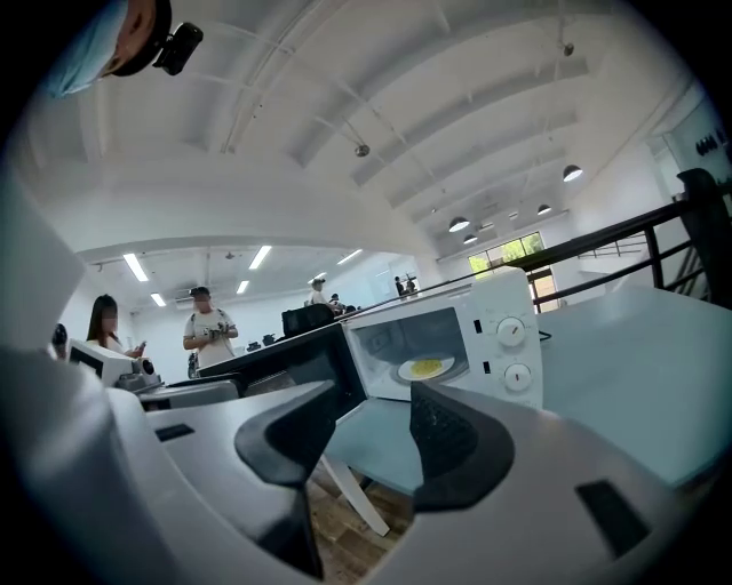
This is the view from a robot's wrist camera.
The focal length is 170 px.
Operator: What's the z-distance of the point at (334, 158) from the camera (m)? Leave out the unit.
Robot: 2.578
Operator: For the point at (312, 409) and the point at (307, 155), which is farther from the camera?
Robot: point at (307, 155)
Operator: Answer this for the image: the point at (438, 186) closer to the camera than the point at (390, 317)? (Y/N)
Robot: N
Operator: Where along the depth axis is the point at (395, 343), counting from the camera (m)? Leave out the unit.
Robot: 0.648
Operator: From where this photo was taken, how far away is the point at (271, 350) (m)? Leave out the unit.
Robot: 0.348
